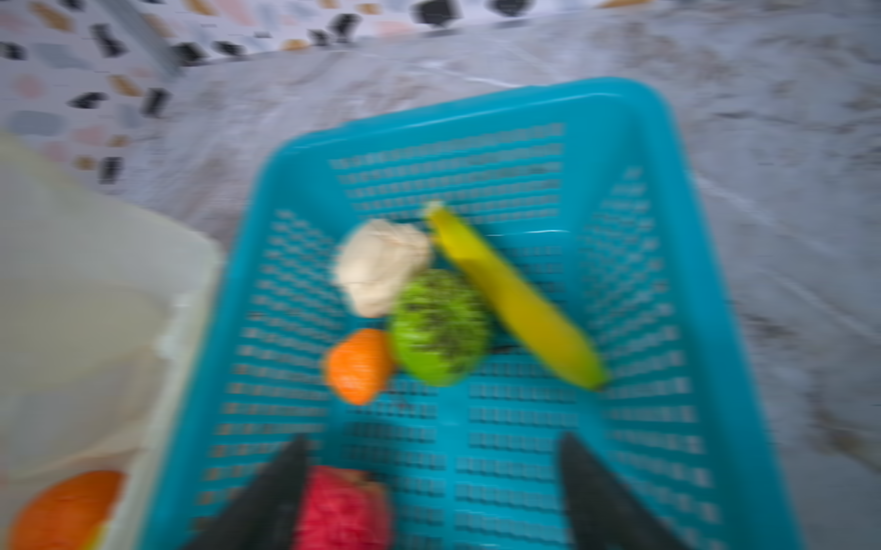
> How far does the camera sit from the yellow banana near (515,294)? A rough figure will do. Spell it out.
Twenty-two centimetres.
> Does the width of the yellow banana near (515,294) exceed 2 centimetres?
Yes.
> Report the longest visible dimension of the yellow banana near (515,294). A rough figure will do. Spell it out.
Fifteen centimetres.
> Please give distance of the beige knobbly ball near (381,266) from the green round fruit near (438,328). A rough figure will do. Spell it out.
Seven centimetres.
